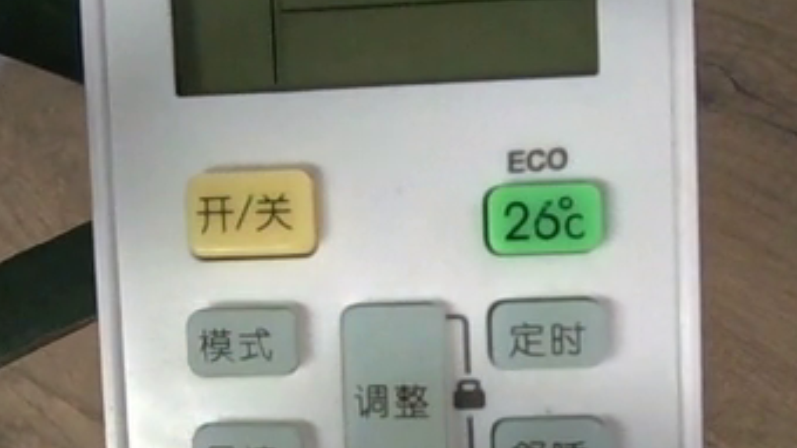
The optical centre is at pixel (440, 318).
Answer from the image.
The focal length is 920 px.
Roughly where is the remote control relative to the camera, in meters? Use x right, y forward, z up for the axes and give x, y, z. -> (-0.005, 0.082, 0.026)
